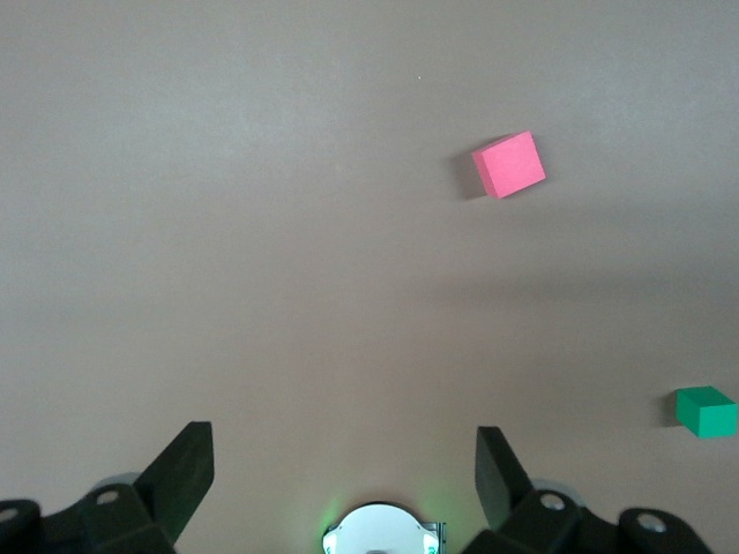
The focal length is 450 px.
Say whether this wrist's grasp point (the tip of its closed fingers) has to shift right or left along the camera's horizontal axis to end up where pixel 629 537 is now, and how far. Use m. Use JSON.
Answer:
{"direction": "right", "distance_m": 0.064}

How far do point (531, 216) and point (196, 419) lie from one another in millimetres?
578

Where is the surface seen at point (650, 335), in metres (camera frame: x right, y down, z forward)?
(0.395, 0.076, 0.632)

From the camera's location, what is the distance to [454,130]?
567 millimetres

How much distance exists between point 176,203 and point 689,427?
78.4 cm

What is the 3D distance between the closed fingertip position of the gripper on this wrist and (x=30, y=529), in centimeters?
9.3

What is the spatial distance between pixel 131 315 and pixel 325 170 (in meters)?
0.35

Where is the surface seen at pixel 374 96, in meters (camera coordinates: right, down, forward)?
(0.002, -0.233, 0.559)

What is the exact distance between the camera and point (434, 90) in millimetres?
555

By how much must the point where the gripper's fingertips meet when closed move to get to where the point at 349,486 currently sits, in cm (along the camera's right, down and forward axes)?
(-2.8, 26.6, 55.0)

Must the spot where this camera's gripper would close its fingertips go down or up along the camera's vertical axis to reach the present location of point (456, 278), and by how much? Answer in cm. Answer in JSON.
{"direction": "up", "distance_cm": 6.7}

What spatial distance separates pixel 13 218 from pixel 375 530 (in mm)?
689

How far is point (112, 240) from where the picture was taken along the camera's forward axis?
61.8 cm

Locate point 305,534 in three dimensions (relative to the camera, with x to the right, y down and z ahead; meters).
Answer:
(-0.113, 0.423, 0.742)

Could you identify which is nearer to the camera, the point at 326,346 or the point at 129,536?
the point at 129,536

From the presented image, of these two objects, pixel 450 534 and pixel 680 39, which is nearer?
pixel 680 39

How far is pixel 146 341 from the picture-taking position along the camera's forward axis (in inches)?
25.90

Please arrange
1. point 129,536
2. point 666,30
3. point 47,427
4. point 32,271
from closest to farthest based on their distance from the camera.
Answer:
point 129,536 → point 666,30 → point 32,271 → point 47,427

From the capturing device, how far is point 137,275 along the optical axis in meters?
0.63

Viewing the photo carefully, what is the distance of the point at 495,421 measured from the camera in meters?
0.68

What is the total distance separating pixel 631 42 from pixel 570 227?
0.23 meters

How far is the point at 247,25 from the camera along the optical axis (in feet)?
1.78

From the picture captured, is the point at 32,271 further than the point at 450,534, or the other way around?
the point at 450,534

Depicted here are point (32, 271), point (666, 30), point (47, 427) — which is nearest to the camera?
point (666, 30)

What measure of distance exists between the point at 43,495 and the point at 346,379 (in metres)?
0.56

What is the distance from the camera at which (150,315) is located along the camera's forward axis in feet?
2.12

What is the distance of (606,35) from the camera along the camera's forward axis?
0.53 meters
